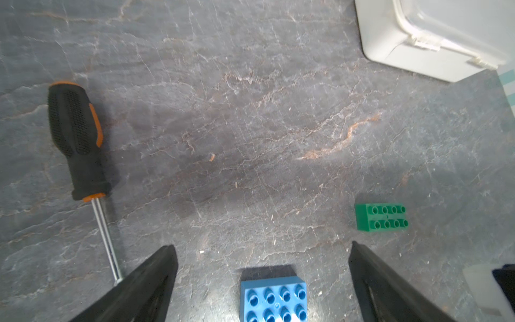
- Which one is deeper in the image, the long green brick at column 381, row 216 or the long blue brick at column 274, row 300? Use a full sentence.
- Of the long blue brick at column 274, row 300 and the long green brick at column 381, row 216, the more distant from the viewpoint is the long green brick.
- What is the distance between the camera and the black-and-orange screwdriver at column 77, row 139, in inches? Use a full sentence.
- The range from the camera to the black-and-orange screwdriver at column 77, row 139 is 5.7 inches.
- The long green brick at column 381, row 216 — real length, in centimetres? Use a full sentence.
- The span of the long green brick at column 381, row 216 along its longest direction is 6.8 centimetres.
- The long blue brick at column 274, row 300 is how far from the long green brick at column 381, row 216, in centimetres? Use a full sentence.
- The direct distance between the long green brick at column 381, row 216 and the long blue brick at column 274, row 300 works out to 16.1 centimetres.
